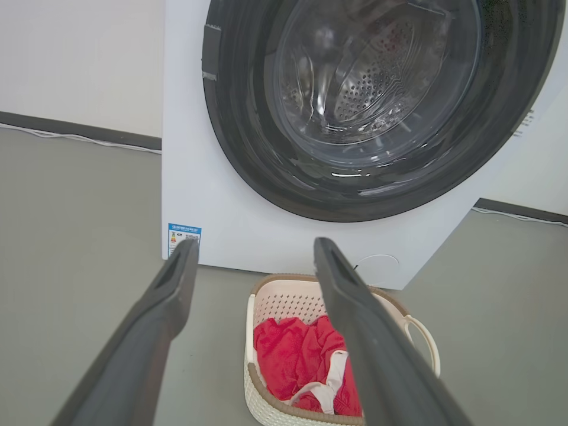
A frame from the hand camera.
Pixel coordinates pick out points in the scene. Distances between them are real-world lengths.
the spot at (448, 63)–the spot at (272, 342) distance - 57.1cm
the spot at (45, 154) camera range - 87.9cm
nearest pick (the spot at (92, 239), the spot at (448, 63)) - the spot at (448, 63)
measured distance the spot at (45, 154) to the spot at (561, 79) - 129.2cm
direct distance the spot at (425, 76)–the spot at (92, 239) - 78.2cm
